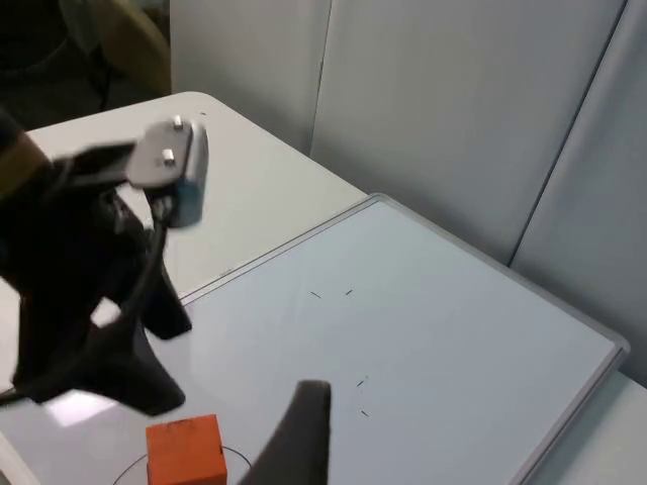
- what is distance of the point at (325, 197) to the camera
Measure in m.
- Close to 0.912 m.
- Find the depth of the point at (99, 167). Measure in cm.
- It's about 31.3 cm away.
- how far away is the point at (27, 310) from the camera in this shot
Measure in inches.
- The point at (27, 310) sits about 11.3 in away.
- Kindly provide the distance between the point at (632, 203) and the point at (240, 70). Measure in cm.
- approx 69.9 cm
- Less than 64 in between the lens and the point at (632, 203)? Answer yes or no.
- yes
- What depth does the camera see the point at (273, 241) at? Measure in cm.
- Close to 81.0 cm.
